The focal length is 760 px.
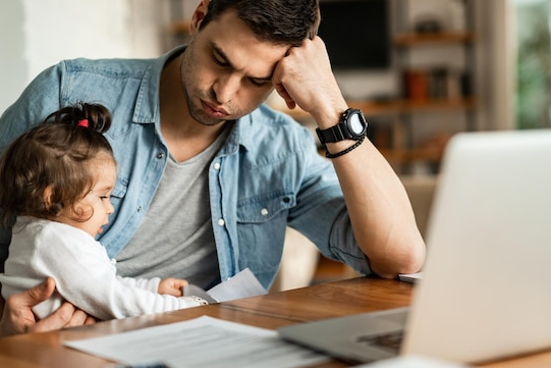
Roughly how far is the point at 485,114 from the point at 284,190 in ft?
18.7

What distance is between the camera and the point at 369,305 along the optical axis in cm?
108

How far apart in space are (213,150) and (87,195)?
375mm

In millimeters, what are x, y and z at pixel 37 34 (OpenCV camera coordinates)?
(-966, -607, 3088)

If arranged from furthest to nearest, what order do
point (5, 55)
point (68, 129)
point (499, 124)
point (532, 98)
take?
point (532, 98), point (499, 124), point (5, 55), point (68, 129)

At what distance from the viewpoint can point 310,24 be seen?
1494mm

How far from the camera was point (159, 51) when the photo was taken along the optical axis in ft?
21.1

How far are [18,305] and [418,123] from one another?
242 inches

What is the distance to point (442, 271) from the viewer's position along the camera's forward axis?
0.65 m

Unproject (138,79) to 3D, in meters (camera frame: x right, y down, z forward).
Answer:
(-0.29, -0.22, 1.61)

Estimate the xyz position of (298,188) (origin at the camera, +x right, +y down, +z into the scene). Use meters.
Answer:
(0.05, 0.01, 1.63)

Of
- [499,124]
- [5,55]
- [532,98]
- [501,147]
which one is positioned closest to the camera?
[501,147]

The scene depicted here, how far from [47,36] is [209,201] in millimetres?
1939

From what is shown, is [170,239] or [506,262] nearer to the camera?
[506,262]

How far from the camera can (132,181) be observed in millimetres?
1515

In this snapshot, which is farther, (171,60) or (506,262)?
(171,60)

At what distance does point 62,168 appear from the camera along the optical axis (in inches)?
50.8

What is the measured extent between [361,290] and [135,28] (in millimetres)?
4594

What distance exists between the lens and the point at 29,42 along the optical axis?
2977mm

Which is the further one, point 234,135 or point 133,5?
point 133,5

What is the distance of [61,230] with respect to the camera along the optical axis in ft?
4.03

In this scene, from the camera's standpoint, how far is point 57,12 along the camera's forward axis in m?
3.40

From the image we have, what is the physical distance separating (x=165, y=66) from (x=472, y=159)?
1.18m
